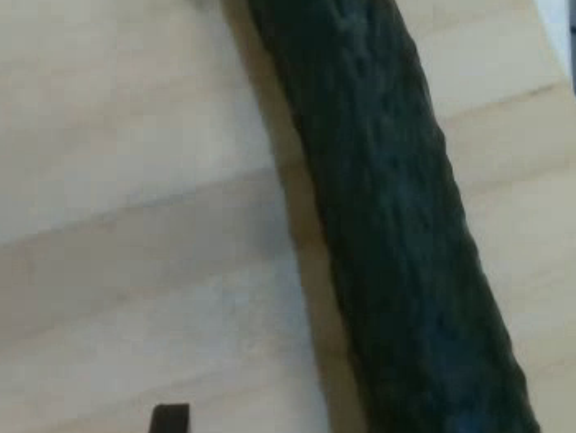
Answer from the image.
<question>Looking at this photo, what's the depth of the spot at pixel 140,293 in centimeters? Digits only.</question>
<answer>25.6</answer>
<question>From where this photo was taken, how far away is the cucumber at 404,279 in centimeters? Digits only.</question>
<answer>23.0</answer>
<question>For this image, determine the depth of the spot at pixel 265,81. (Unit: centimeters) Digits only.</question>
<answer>27.8</answer>
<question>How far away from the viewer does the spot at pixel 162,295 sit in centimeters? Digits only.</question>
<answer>25.6</answer>
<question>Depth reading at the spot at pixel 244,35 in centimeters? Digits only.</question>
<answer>28.1</answer>
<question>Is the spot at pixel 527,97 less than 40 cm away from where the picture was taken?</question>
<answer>yes</answer>
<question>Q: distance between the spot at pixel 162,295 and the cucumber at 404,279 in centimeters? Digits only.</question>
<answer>6.5</answer>
